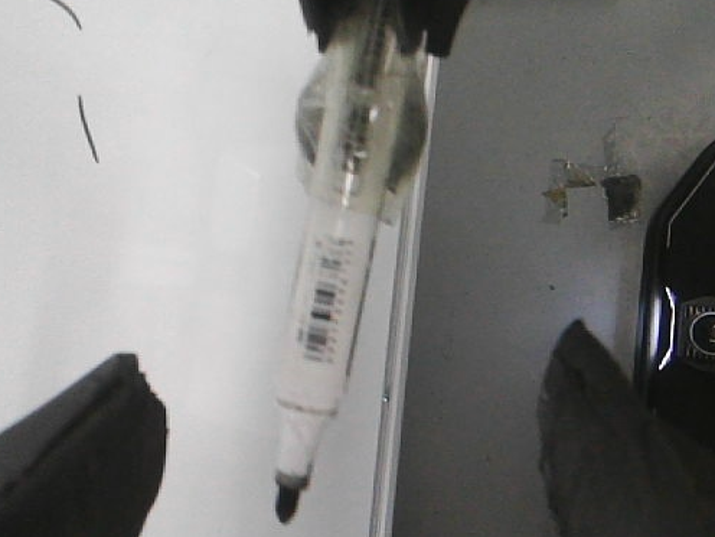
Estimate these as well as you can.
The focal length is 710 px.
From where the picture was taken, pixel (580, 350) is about 11.4cm away.
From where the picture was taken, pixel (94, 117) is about 30.9cm away.
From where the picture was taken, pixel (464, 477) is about 106.3cm away.
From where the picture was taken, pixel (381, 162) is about 14.2cm away.
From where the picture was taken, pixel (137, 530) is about 11.0cm away.
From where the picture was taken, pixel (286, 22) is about 37.3cm away.
